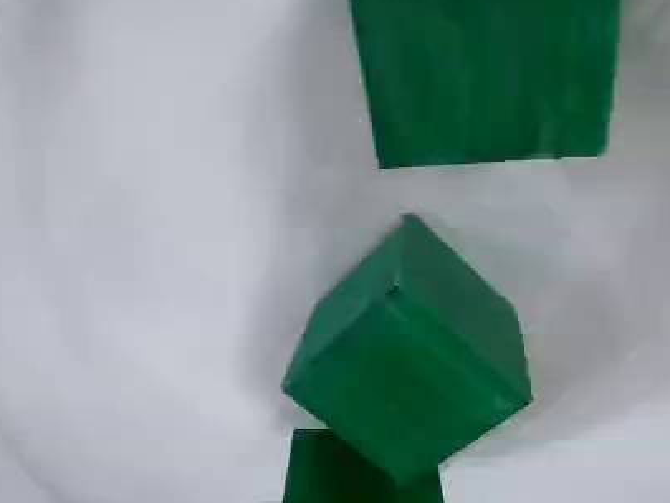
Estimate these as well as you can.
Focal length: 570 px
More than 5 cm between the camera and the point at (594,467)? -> yes
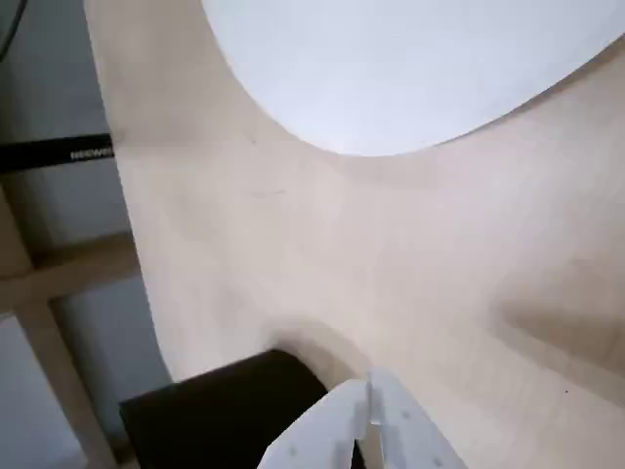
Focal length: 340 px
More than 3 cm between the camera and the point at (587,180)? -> yes
